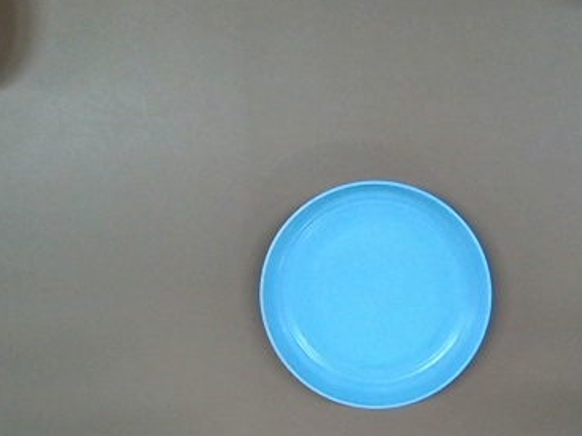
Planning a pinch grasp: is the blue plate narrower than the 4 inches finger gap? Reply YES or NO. NO
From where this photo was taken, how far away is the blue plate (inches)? 21.2
